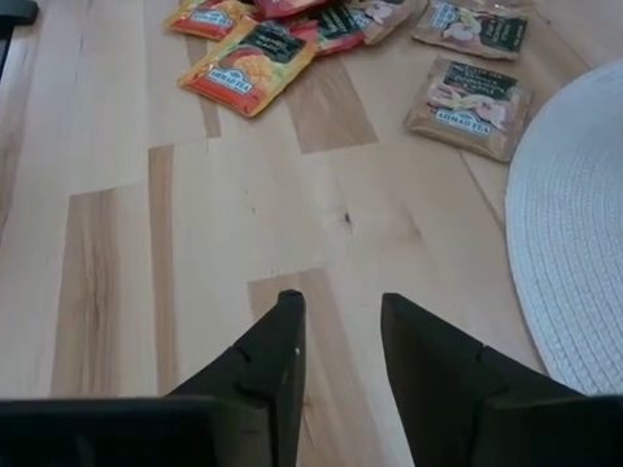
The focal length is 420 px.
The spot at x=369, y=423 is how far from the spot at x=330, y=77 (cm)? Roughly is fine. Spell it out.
twenty-one centimetres
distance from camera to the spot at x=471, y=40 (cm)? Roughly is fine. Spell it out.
thirty centimetres
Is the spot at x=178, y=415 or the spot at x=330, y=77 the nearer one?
the spot at x=178, y=415
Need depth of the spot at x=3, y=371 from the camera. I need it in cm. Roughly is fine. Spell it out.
seventeen centimetres
